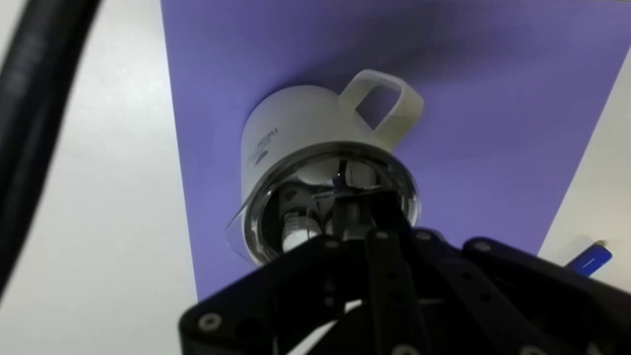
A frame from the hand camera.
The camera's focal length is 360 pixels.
the spot at pixel (100,157) range from camera: 23.4 centimeters.
dist the spot at pixel (7,319) to the spot at pixel (486,219): 40.3 centimeters.
camera range to the spot at pixel (217,33): 21.1 centimeters.
additional distance the spot at pixel (7,319) beyond the spot at pixel (378,305): 19.7 centimeters.
closer to viewer the spot at pixel (486,219) vs the spot at pixel (603,56): The spot at pixel (603,56).
the spot at pixel (603,56) to the spot at pixel (378,305) dist: 29.6 centimeters.
